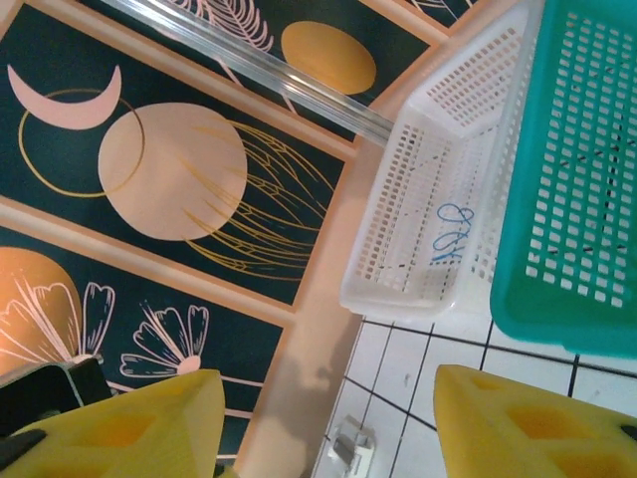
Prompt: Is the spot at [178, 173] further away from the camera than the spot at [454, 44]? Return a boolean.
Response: true

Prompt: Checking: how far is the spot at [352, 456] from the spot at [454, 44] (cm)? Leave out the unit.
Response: 58.7

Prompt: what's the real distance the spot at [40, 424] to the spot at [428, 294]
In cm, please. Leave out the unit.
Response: 50.2

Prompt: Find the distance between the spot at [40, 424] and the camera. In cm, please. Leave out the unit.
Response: 6.7

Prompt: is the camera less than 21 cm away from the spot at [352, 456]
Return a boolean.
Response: false

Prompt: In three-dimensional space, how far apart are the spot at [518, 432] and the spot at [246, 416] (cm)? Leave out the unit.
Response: 71.1

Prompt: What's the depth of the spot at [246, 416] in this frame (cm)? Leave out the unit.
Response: 69.6

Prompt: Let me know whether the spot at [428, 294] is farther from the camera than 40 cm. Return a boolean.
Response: true

